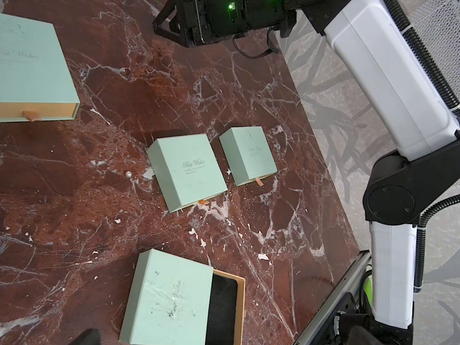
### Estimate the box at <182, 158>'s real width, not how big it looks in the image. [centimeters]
9.4 centimeters

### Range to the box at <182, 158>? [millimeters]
346 millimeters

